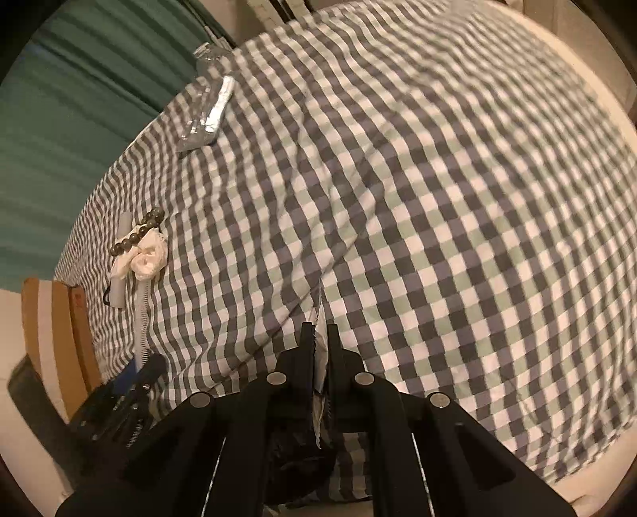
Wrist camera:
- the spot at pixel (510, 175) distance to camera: 0.106 metres.
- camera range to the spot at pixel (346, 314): 0.135 metres.
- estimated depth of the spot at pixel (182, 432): 0.050 metres.
